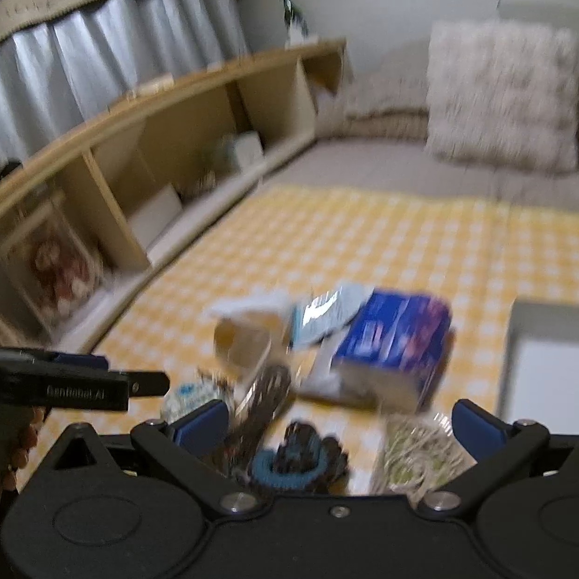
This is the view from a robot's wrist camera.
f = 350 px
1. What's the blue tissue pack at (388, 357)'s width, in inches?
3.5 inches
2. what depth is the white box at (147, 222) at
[inches]
24.1 inches
3. Need depth of the blue tissue pack at (388, 357) from the camera. [inches]
11.2 inches
4. Work out how far the white box at (147, 222) is from the blue tissue pack at (388, 357). [inches]
23.1 inches
